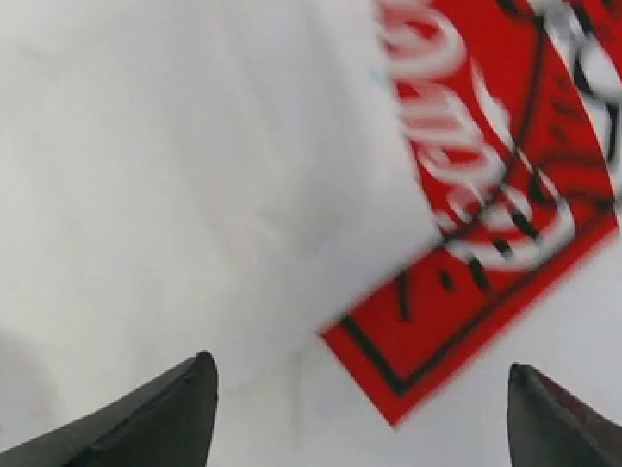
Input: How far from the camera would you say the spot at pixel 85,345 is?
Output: 11 inches
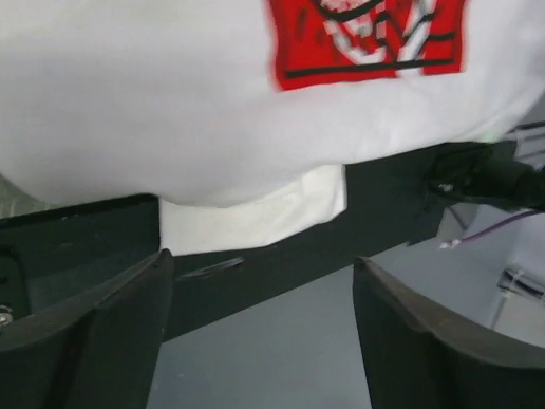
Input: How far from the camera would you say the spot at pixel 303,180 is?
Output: 13 inches
